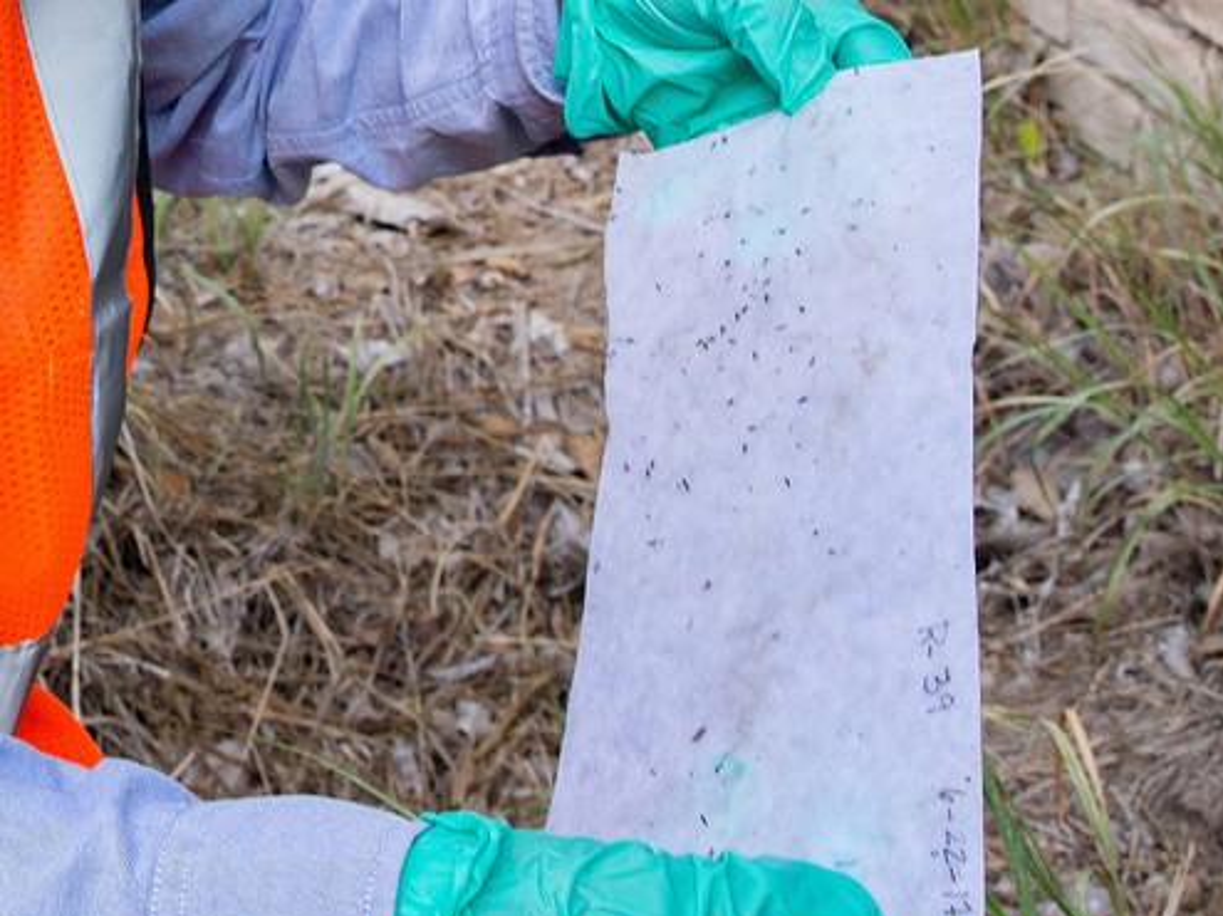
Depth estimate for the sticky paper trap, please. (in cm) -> The depth is 96.7 centimetres.
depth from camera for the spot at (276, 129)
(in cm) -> 110.2 centimetres, roughly.
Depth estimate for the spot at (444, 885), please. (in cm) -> That's 91.3 centimetres.
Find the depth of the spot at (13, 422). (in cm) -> Around 97.9 centimetres.
